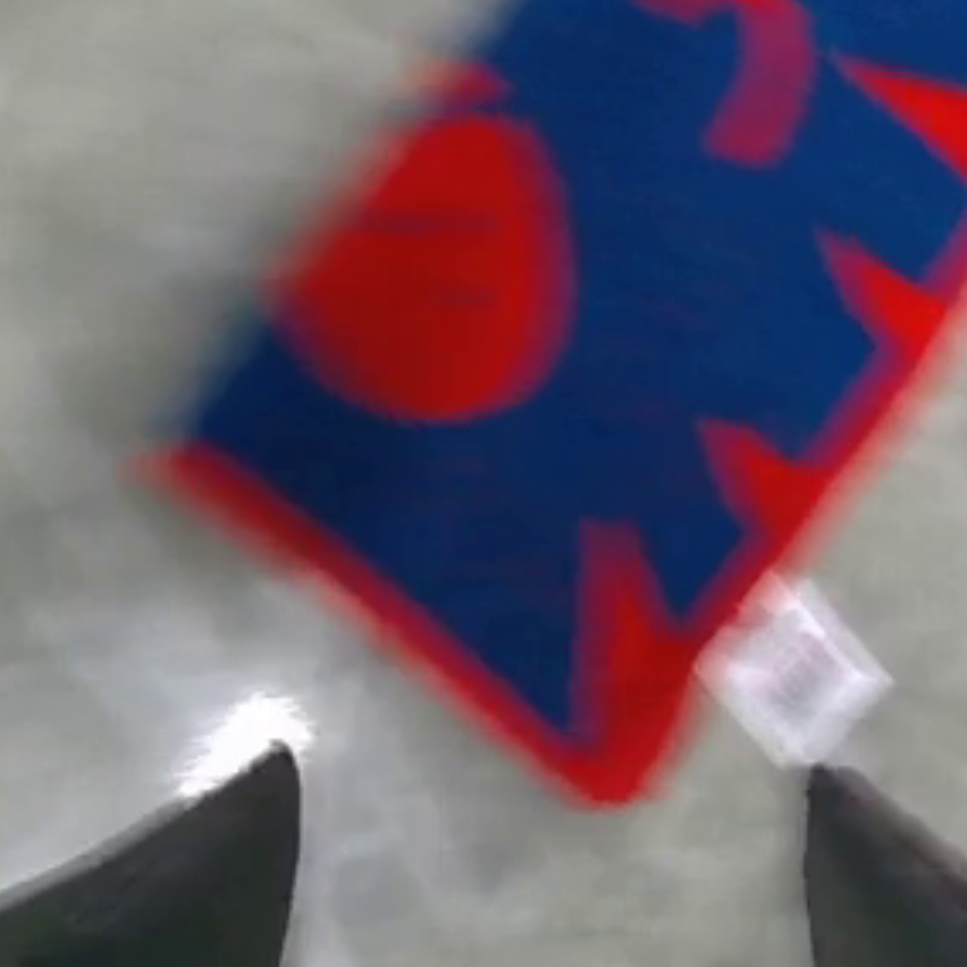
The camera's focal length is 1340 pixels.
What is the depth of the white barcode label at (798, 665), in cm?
31.8
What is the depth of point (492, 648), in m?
0.276
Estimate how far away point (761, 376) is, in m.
0.289
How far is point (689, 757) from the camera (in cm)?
30.4
